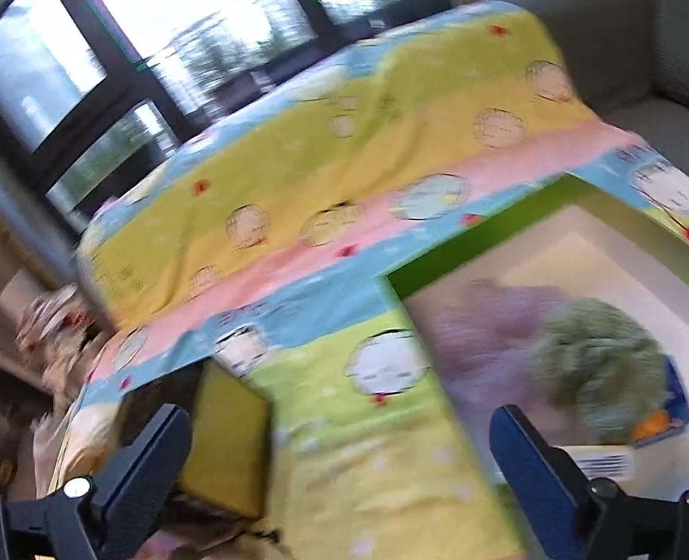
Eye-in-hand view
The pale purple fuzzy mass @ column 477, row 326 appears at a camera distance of 0.256 m.
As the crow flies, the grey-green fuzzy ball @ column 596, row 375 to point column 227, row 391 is 0.270 m.
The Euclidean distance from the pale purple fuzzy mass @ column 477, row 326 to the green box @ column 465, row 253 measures 0.071 m.
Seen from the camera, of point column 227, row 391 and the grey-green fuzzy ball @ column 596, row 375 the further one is point column 227, row 391.
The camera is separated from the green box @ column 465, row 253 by 0.300 m.
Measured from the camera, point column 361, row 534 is 0.218 m away.
